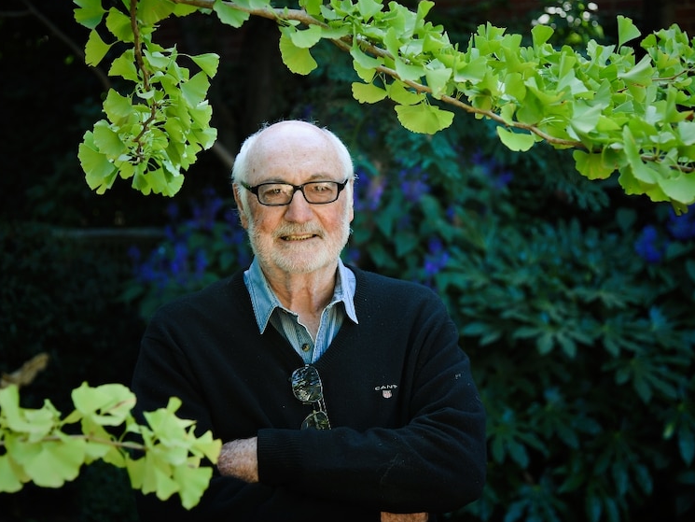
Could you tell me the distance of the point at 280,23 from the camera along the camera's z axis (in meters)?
1.40

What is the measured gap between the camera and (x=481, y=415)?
2052mm

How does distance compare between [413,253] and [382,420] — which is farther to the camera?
[413,253]

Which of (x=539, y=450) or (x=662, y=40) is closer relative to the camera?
(x=662, y=40)

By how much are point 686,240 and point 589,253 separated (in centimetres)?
47

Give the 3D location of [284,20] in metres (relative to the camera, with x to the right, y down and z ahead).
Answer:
(-0.11, -0.42, 1.38)

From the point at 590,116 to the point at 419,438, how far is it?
95 centimetres

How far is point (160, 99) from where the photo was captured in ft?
5.30

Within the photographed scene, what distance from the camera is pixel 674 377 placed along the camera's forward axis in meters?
3.72

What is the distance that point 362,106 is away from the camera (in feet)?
13.9

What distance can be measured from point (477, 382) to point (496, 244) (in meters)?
0.78

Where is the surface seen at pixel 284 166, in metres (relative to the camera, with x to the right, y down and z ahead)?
(-0.16, -0.25, 2.10)

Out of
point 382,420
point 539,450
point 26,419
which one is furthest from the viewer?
point 539,450

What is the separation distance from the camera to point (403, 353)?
2.16 metres

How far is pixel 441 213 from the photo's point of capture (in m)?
4.50

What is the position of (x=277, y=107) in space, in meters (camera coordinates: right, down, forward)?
(-0.46, -1.00, 5.22)

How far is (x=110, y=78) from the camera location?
541 centimetres

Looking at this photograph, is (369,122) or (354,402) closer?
(354,402)

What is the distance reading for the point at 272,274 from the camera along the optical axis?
220 cm

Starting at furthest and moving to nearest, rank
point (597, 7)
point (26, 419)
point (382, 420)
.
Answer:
point (597, 7)
point (382, 420)
point (26, 419)

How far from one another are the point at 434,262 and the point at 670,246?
3.80ft

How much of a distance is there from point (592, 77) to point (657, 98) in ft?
0.79

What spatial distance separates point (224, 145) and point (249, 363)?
3.29m
